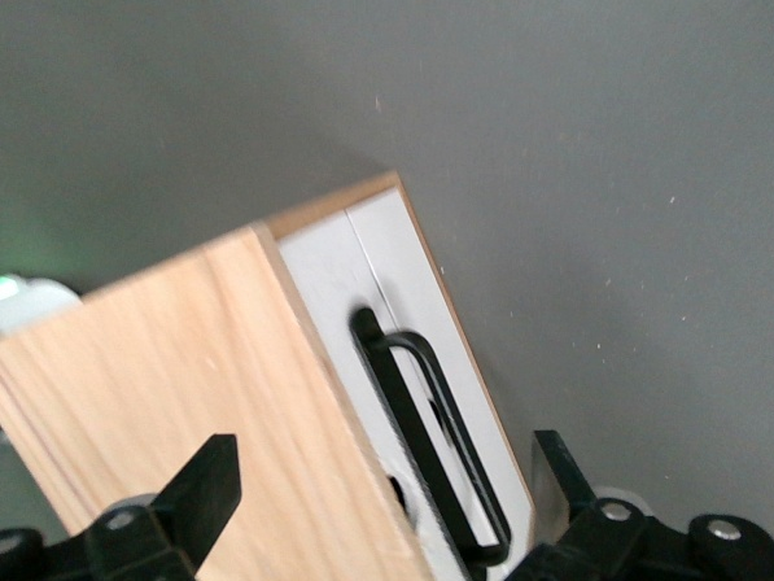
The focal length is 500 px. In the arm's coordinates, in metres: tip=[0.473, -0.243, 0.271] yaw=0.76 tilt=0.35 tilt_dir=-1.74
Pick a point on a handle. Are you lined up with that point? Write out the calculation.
Handle: at (376, 344)
Where the gripper would land: (500, 253)
Offset right in the picture ≈ -0.049 m
Offset up in the picture ≈ -0.015 m
Picture right, in the arm's axes = (cos(yaw), sin(yaw)) = (cos(0.76), sin(0.76)) = (0.725, 0.689)
Picture up, in the arm's axes = (-sin(yaw), cos(yaw)) = (-0.689, 0.725)
Move = offset right · picture right + offset up · picture up = -0.049 · (0.725, 0.689) + (-0.015) · (-0.689, 0.725) = (-0.025, -0.045) m
Goal = tip + move = (0.473, -0.243) + (-0.025, -0.045) = (0.448, -0.288) m
Length of the move = √((-0.025)² + (-0.045)²) = 0.051 m
Lined up (within 0.02 m)? 0.051 ≥ 0.02, so no
